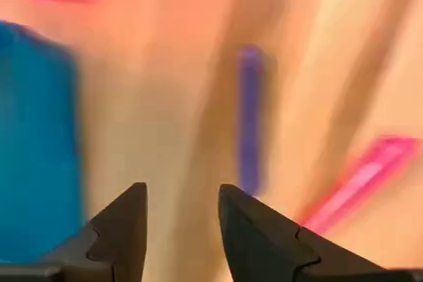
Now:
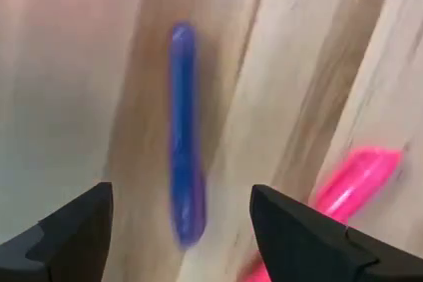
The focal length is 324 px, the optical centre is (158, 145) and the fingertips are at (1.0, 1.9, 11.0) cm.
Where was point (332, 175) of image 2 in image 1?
[360, 156]
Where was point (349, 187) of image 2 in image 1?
[374, 166]
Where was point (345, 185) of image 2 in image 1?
[371, 165]
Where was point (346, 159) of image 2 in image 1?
[371, 144]
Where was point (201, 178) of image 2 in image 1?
[262, 153]
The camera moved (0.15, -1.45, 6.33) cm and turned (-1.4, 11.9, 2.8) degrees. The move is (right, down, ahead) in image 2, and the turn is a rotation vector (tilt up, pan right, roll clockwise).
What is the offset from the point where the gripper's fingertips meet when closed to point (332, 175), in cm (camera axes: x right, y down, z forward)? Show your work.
Match in image 1: (360, 156)
Lens distortion: small
Corrected for the turn = (360, 156) rotated by (1.4, -11.9, -2.8) degrees = (276, 140)
Parallax in x = 276 - 332 = -56 px
Pixels from centre = 276 - 158 = 118 px
Depth = (focal length × move right - pixels from centre × move ahead) / parallax = (324 × 0.15 - 118 × 6.33) / (-56) = (48.6 - 746.94) / (-56) = -698.34 / (-56) = 12.5 cm
Right of the camera = (x - centre x) × depth / focal length = (332 - 158) × 12.5 / 324 = 6.7 cm
Down from the camera = (y - centre y) × depth / focal length = (175 - 145) × 12.5 / 324 = 1.2 cm
From the fingertips = (right, down, depth) - fingertips = (6.7, 1.2, 12.5) - (1.0, 1.9, 11.0) = (5.7, -0.7, 1.5) cm
Would closing now pinch that exact spot? no
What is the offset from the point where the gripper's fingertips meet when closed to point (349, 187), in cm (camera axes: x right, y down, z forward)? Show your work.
Match in image 1: (374, 166)
Lens distortion: small
Corrected for the turn = (374, 166) rotated by (1.4, -11.9, -2.8) degrees = (288, 148)
Parallax in x = 288 - 349 = -61 px
Pixels from centre = 288 - 158 = 130 px
Depth = (focal length × move right - pixels from centre × move ahead) / parallax = (324 × 0.15 - 130 × 6.33) / (-61) = (48.6 - 822.9) / (-61) = -774.3 / (-61) = 12.7 cm
Right of the camera = (x - centre x) × depth / focal length = (349 - 158) × 12.7 / 324 = 7.5 cm
Down from the camera = (y - centre y) × depth / focal length = (187 - 145) × 12.7 / 324 = 1.6 cm
From the fingertips = (right, down, depth) - fingertips = (7.5, 1.6, 12.7) - (1.0, 1.9, 11.0) = (6.5, -0.3, 1.7) cm
Would closing now pinch that exact spot? no
